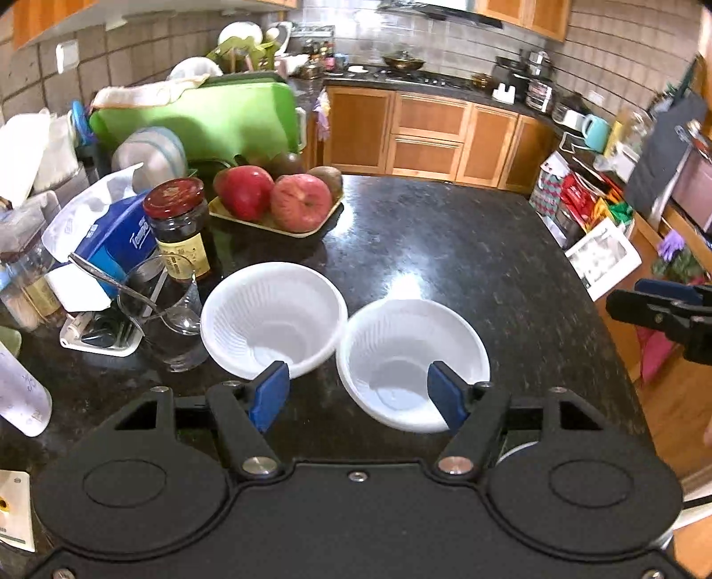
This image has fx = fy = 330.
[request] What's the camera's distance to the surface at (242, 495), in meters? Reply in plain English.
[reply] The estimated depth of the surface at (242, 495) from the camera is 0.050 m.
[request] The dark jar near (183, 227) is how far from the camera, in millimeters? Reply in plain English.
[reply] In this image, the depth of the dark jar near (183, 227) is roughly 287 mm.
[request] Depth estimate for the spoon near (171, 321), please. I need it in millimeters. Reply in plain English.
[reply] The spoon near (171, 321) lies at roughly 281 mm from the camera.
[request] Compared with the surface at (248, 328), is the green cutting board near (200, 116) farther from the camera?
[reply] Yep
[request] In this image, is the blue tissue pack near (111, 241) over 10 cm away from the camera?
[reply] Yep
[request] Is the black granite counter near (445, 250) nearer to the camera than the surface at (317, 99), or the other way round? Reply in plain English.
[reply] Of the black granite counter near (445, 250) and the surface at (317, 99), the one nearer the lens is the black granite counter near (445, 250).
